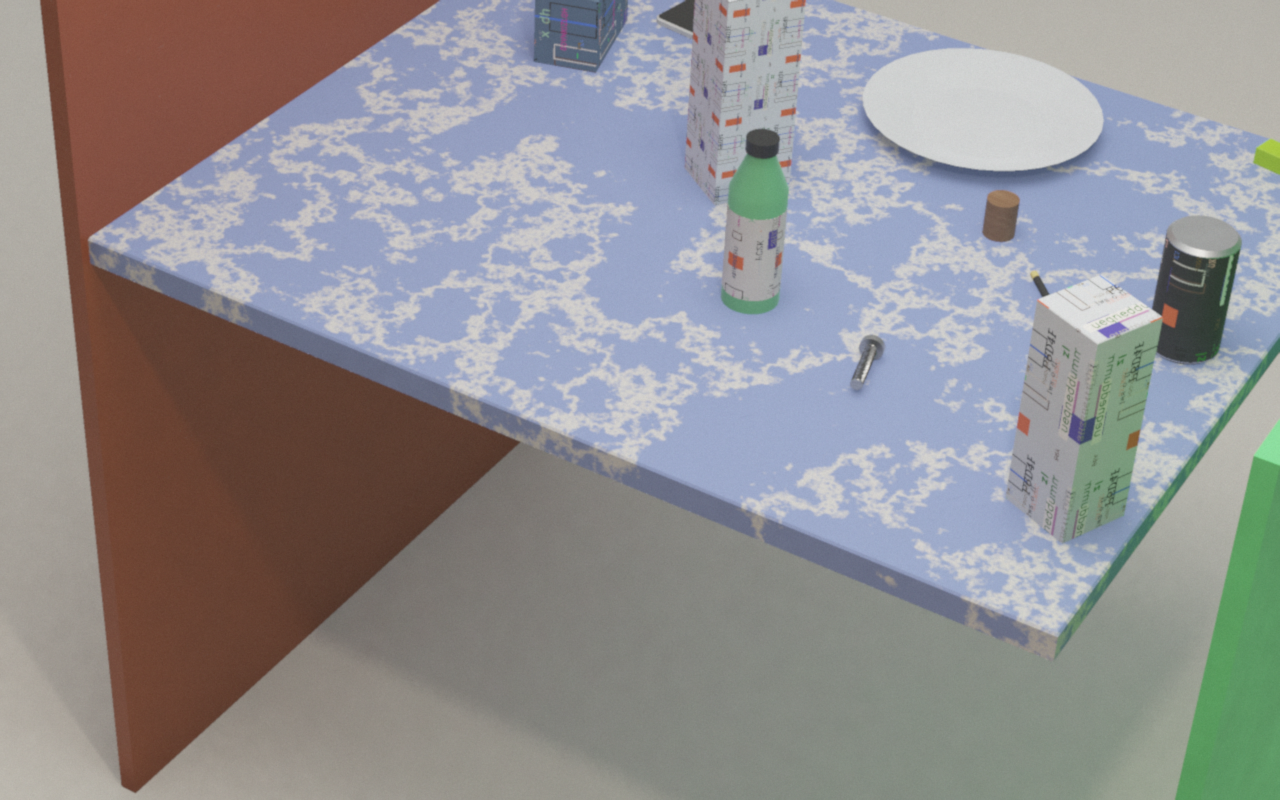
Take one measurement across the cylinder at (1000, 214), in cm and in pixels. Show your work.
True span ≈ 4.9 cm
Edge pixels: (997, 241), (1004, 190)
Span in the image = √((1004 − 997)² + (241 − 190)²) = 51 px
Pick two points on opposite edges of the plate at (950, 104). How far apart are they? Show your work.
True span ≈ 24.2 cm
Edge pixels: (864, 92), (1101, 126)
Span in the image = √((1101 − 864)² + (126 − 92)²) = 239 px
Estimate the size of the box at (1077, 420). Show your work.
True span ≈ 22.0 cm
Edge pixels: (1055, 538), (1105, 278)
Span in the image = √((1105 − 1055)² + (538 − 278)²) = 265 px
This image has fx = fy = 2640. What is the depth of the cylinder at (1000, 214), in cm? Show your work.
Distance = focal length × true span ÷ span in the image = 2640 × 4.9 ÷ 51 = 253.6 cm
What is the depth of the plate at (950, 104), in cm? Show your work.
Distance = focal length × true span ÷ span in the image = 2640 × 24.2 ÷ 239 = 267.3 cm
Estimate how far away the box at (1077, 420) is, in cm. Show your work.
Distance = focal length × true span ÷ span in the image = 2640 × 22.0 ÷ 265 = 219.2 cm
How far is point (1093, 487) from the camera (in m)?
2.147
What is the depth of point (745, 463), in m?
2.233
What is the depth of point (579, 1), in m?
2.709
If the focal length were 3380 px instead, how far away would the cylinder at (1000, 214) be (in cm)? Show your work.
Distance = focal length × true span ÷ span in the image = 3380 × 4.9 ÷ 51 = 324.7 cm
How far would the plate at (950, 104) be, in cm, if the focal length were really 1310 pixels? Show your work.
Distance = focal length × true span ÷ span in the image = 1310 × 24.2 ÷ 239 = 132.6 cm
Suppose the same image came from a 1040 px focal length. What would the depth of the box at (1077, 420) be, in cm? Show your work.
Distance = focal length × true span ÷ span in the image = 1040 × 22.0 ÷ 265 = 86.3 cm
